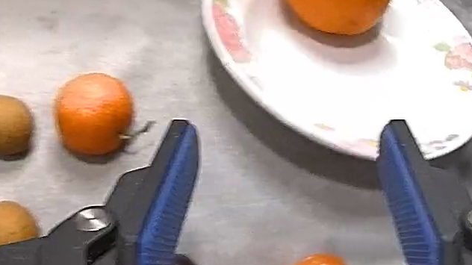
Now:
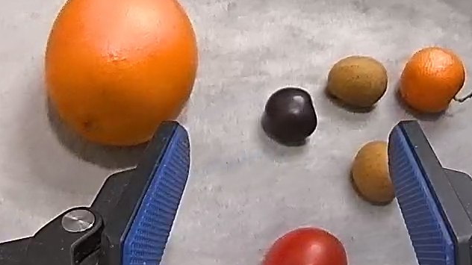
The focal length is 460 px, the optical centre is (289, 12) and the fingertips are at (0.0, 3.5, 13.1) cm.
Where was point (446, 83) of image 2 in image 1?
[95, 121]
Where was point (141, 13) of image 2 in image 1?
out of view
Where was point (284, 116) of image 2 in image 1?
out of view
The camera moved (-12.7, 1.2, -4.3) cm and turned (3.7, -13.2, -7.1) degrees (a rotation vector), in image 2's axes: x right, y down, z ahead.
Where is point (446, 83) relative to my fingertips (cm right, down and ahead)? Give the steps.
Match in image 1: (95, 121)
Lens distortion: too large to triangulate
Depth by eye ≈ 22.8 cm
Right of the camera ≈ 8.2 cm
Down from the camera ≈ 3.7 cm
Offset = (right, down, depth) - fingertips = (8.2, 3.7, 22.8) - (0.0, 3.5, 13.1) = (8.2, 0.2, 9.7) cm
Between the fingers? no
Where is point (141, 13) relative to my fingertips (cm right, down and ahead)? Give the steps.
Match in image 1: out of view, so can't triangulate
Depth by eye ≈ 17.0 cm
Right of the camera ≈ -5.7 cm
Down from the camera ≈ 0.0 cm
Offset = (right, down, depth) - fingertips = (-5.7, 0.0, 17.0) - (0.0, 3.5, 13.1) = (-5.7, -3.5, 3.9) cm
Between the fingers? no
